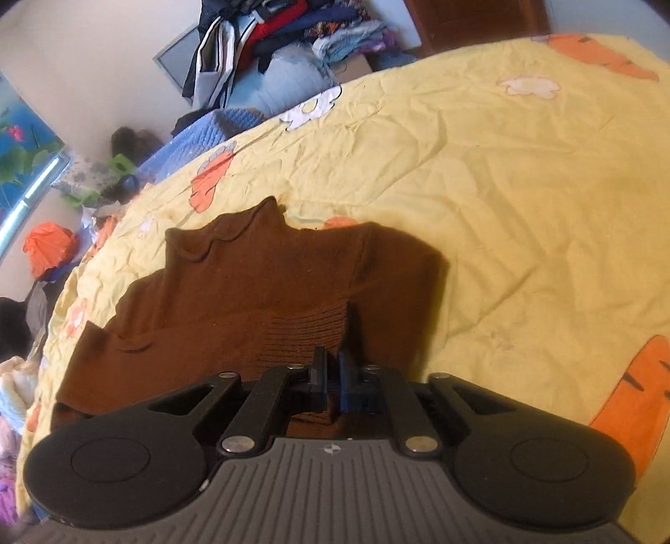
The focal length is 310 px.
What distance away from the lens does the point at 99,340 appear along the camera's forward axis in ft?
1.077

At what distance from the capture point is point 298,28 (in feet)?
4.275

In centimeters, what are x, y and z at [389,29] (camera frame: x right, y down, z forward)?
(34.7, -151.7, 140.1)

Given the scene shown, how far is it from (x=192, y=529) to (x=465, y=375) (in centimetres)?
13.7

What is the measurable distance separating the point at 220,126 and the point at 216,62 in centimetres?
95.7

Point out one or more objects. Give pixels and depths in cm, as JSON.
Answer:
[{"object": "brown sweater", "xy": [260, 293], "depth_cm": 23.7}, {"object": "yellow bedspread", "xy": [523, 188], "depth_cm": 17.4}]

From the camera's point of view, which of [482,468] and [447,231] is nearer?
[482,468]

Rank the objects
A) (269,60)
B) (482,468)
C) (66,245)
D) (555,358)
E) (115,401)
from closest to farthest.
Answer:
(482,468)
(555,358)
(115,401)
(66,245)
(269,60)

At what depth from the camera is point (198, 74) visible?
128.1 centimetres

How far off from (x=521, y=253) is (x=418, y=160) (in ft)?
0.409

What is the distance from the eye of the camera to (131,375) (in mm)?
246

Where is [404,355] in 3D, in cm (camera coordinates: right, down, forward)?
(3.7, 3.8, 15.4)

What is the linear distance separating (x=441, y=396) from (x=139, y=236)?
21.87 inches

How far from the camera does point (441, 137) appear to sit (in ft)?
0.789

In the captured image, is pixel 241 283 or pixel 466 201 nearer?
pixel 466 201

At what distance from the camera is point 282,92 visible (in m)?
1.459

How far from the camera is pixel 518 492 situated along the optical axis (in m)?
0.038

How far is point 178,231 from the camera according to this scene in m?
0.347
